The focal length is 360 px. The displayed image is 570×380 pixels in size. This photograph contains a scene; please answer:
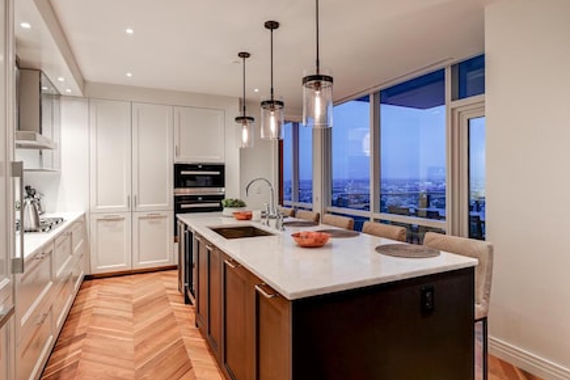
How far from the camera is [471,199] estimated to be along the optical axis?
3.88 metres

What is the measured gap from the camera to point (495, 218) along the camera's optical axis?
2.67 m

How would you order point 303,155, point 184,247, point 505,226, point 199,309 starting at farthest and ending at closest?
point 303,155, point 184,247, point 199,309, point 505,226

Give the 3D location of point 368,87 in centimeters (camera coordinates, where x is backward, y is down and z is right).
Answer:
(-521, -152, 124)

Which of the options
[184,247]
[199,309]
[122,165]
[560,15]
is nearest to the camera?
[560,15]

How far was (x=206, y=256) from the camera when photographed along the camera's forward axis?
9.17ft

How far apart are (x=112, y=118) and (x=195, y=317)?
3.16 m

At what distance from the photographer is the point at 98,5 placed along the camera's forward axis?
2.76 meters

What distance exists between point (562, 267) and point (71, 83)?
4.95 m

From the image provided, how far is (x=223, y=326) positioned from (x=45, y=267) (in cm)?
133

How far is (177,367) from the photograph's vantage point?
8.75ft

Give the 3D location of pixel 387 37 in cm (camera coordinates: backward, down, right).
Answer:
(-329, -143, 96)

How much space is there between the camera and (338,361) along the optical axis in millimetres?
1484

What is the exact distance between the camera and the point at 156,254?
5378mm

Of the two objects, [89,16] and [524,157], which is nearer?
[524,157]

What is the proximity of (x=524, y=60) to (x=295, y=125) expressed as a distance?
16.3 ft

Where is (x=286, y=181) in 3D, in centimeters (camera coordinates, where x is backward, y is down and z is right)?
(-729, -18, 4)

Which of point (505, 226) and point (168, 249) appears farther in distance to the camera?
point (168, 249)

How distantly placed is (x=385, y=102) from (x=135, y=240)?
4.07 metres

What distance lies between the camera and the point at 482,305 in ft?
6.59

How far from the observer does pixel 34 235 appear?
2838 mm

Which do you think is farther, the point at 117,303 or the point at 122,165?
the point at 122,165

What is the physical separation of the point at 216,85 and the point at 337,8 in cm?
276
